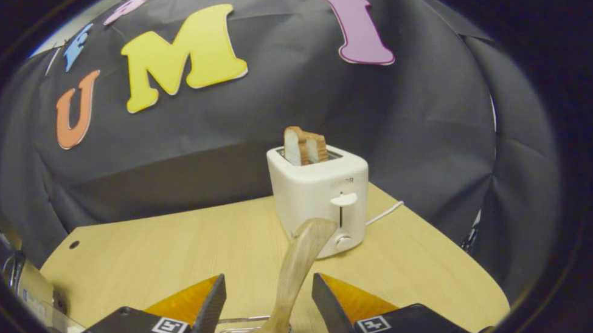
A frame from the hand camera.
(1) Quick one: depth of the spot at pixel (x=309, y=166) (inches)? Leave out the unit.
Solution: 11.2
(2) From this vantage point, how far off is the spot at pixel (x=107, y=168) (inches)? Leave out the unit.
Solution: 16.4
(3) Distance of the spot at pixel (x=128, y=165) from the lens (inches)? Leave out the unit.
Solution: 16.8
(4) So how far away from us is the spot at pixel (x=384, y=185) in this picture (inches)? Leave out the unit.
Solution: 21.5
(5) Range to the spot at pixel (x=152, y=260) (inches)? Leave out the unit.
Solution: 10.9
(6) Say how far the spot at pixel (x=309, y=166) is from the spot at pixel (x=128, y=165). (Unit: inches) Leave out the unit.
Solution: 20.1
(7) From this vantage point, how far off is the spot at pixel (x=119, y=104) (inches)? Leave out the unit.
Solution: 15.2
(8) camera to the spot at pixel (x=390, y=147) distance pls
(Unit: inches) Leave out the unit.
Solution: 20.1
